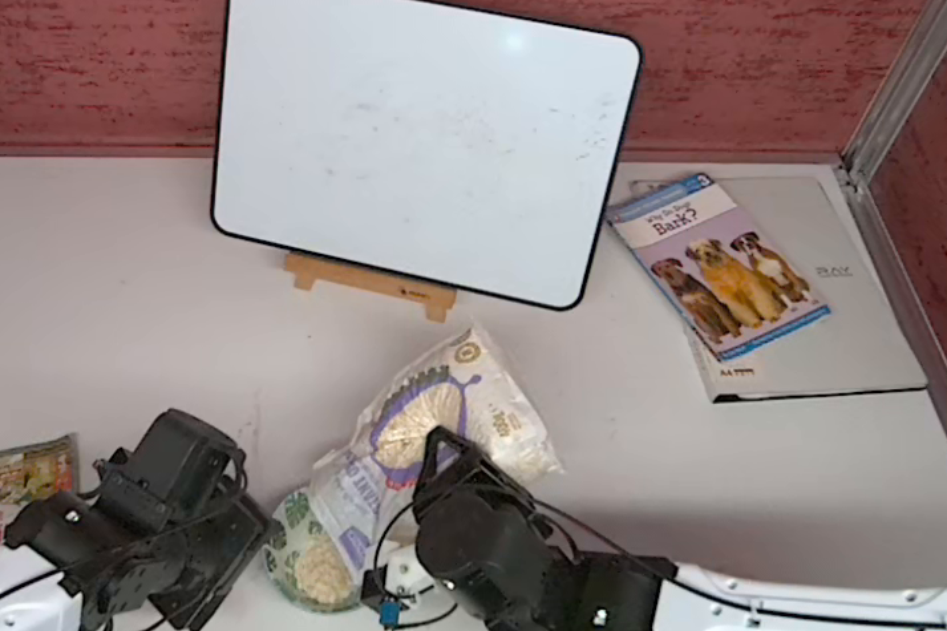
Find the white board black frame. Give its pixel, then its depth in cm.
(476, 150), 98.3 cm
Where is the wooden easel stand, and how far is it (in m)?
(436, 300), 1.057 m
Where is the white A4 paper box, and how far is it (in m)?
(862, 335), 1.078 m
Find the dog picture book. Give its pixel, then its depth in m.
(741, 294), 1.075 m
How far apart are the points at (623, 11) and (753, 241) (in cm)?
30.6
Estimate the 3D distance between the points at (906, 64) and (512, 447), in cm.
75.4
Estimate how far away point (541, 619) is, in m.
0.591
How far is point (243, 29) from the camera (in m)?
0.971
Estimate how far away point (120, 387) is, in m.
1.022
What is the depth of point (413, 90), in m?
0.953
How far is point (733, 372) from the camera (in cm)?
101.1
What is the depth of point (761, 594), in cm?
53.8
